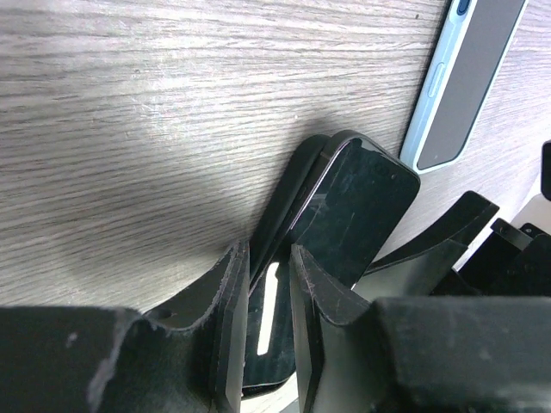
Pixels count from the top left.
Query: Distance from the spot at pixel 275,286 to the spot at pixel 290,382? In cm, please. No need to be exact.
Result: About 15 centimeters, straight-line.
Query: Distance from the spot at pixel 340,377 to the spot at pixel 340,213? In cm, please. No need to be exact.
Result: About 10 centimeters, straight-line.
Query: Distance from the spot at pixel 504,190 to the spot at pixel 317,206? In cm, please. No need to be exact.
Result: About 42 centimeters, straight-line.
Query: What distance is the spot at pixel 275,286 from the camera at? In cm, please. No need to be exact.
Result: It's 16 centimeters away.
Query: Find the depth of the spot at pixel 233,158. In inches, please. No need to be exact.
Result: Somewhere near 5 inches.
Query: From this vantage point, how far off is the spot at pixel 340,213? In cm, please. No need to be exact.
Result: Maybe 15 centimeters.
